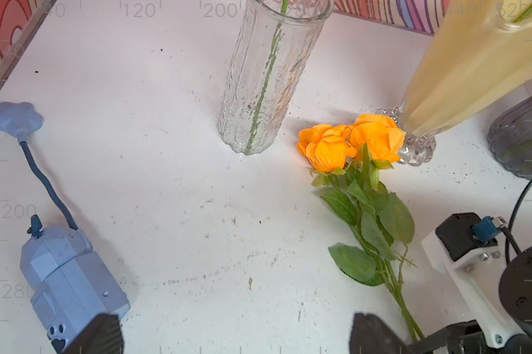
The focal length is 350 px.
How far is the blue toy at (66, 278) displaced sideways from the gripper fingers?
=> 0.132 m left.
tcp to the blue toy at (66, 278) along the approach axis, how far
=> About 0.137 m.
